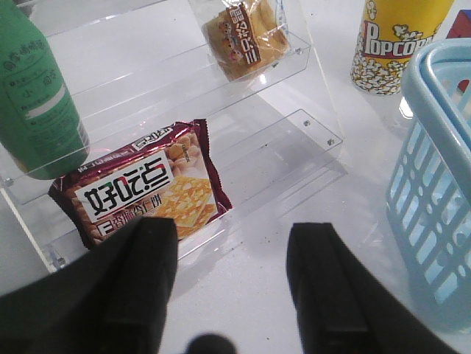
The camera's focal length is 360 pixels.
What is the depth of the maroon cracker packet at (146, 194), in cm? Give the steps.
Actual span ≈ 13.4 cm
Edge pixels: (77, 228), (212, 163)
Apparent span = √((212 − 77)² + (228 − 163)²) = 150 px
Depth = focal length × actual span / apparent span = 360 × 13.4 / 150 = 32.2 cm
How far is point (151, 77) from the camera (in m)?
0.590
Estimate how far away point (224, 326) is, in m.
0.342
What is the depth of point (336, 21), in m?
0.708
